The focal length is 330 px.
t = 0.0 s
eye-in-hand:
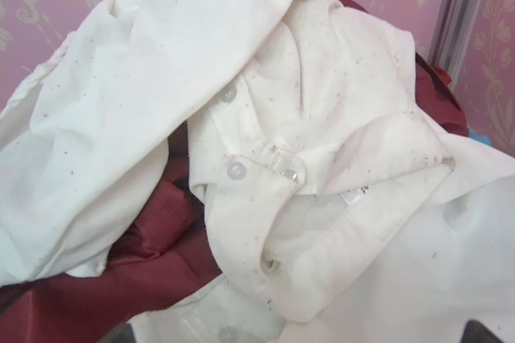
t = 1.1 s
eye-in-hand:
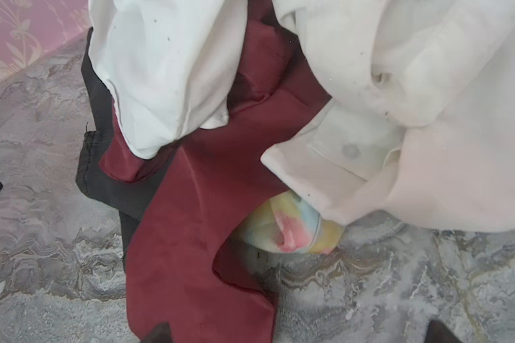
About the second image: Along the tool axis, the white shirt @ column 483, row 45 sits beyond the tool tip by 0.132 m.
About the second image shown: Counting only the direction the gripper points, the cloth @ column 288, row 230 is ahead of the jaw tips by 0.110 m.
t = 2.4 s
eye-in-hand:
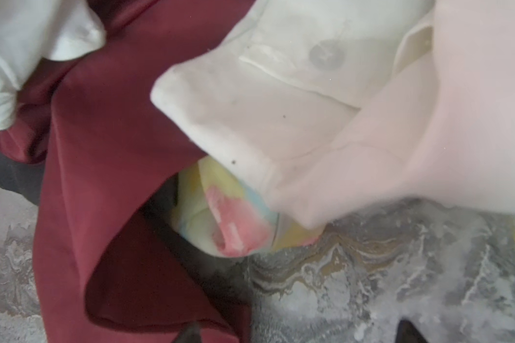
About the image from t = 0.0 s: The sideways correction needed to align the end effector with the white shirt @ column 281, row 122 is 0.006 m to the left.
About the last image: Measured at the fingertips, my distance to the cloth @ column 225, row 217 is 0.044 m.
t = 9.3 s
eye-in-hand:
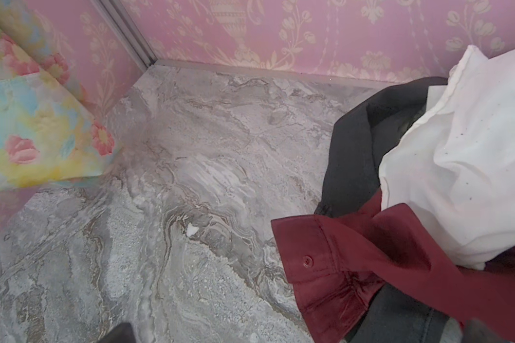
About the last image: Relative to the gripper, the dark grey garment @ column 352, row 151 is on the right.
